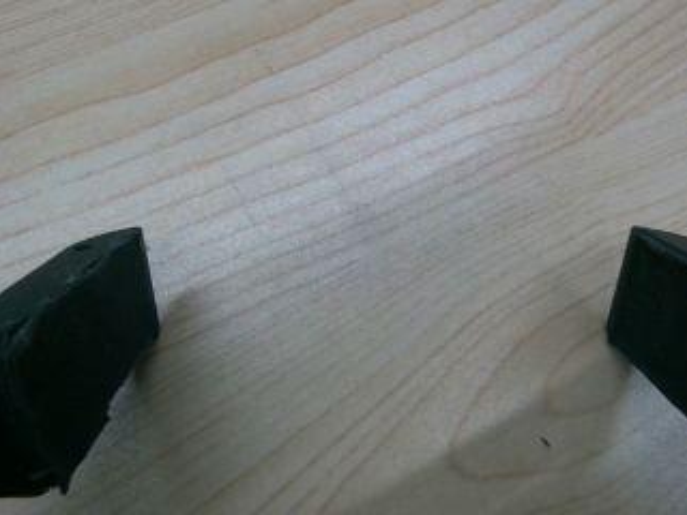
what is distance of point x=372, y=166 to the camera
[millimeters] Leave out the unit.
112
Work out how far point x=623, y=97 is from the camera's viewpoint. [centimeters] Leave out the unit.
12.0
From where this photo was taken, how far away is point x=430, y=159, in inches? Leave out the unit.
4.4
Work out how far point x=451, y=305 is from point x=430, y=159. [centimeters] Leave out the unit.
3.7
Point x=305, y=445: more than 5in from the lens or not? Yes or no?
no
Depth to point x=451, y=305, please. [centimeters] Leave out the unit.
10.0
